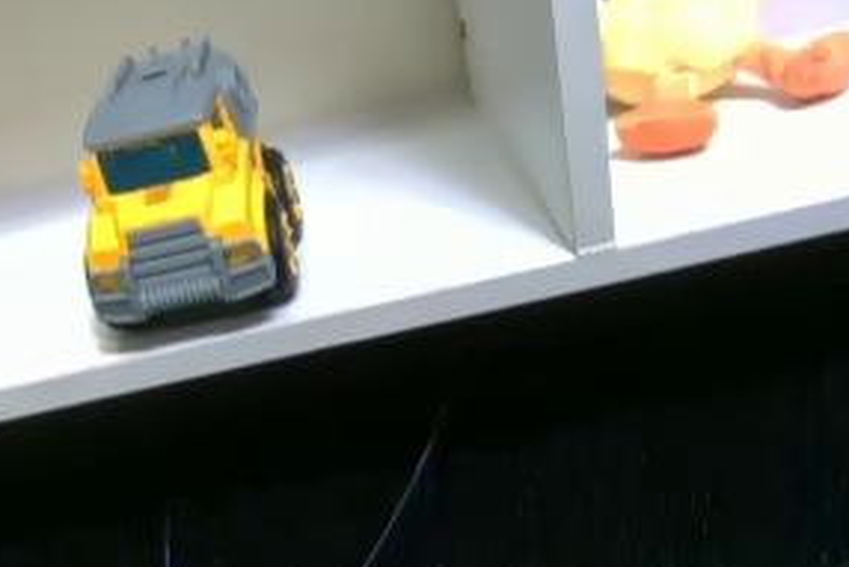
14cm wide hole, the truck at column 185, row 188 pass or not Yep.
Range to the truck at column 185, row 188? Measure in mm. 289
